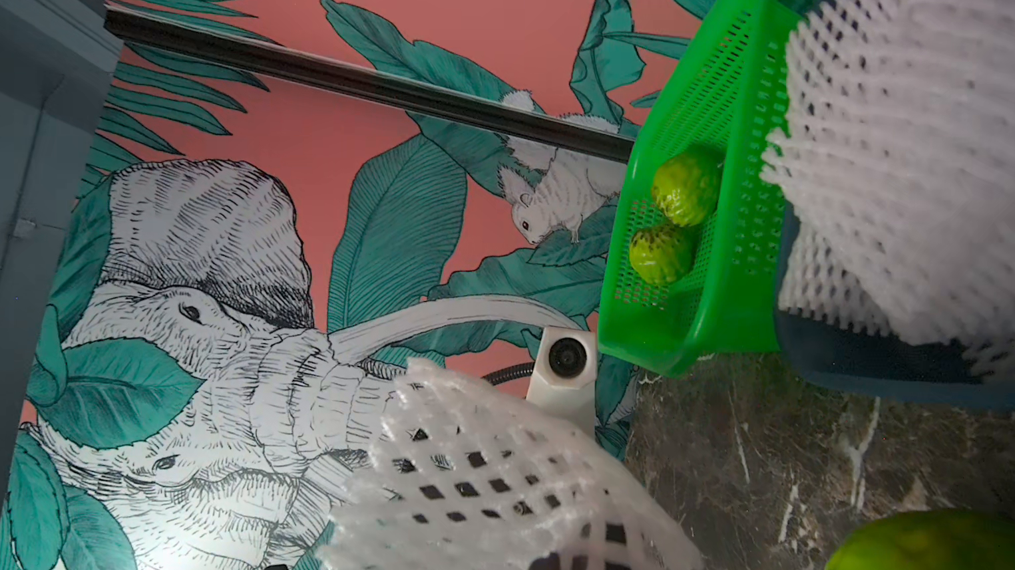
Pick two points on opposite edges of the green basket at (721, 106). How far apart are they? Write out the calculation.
True size ≈ 26.5 cm
Edges: (686, 369), (709, 12)
Size in pixels = √((709 − 686)² + (369 − 12)²) = 358 px
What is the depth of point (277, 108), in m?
0.735
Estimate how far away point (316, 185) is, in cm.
73.4
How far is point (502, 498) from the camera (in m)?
0.114
